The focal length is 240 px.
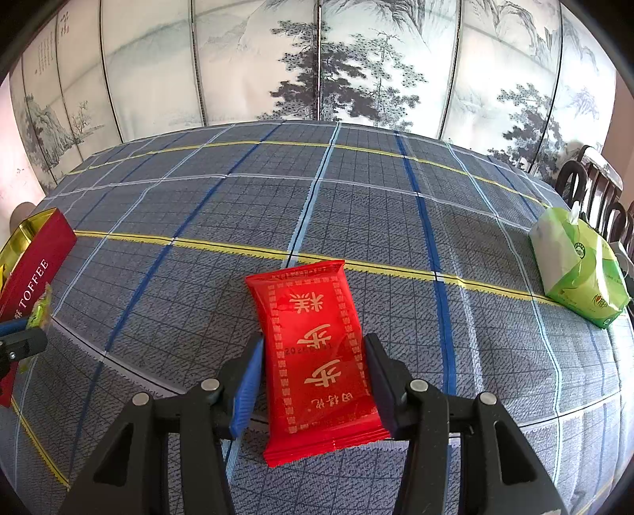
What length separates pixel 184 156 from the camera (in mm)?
302

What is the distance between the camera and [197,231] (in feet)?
0.606

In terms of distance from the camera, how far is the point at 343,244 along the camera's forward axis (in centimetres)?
17.5

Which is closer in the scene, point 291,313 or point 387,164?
point 291,313

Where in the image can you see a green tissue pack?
(579, 270)

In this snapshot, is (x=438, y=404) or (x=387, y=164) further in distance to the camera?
(x=387, y=164)

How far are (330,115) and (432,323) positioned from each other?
33.57 inches

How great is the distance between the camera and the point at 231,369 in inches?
3.24

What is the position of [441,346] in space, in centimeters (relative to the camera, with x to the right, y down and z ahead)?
(7.5, 4.2, 12.3)

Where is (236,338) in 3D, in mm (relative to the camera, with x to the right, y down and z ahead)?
(-42, 35, 127)

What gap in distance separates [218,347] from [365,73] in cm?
89.4

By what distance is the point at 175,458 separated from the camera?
8.1 cm

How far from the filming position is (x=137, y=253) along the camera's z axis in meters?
0.169

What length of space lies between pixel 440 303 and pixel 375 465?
4.13 inches

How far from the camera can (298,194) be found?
217 mm

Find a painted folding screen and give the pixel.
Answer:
(317, 59)

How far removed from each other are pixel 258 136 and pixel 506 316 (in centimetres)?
38.9

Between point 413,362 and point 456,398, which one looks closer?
point 456,398

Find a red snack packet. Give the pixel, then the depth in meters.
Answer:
[317, 357], 0.107 meters

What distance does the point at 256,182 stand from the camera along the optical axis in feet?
0.764

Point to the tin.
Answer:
[32,270]
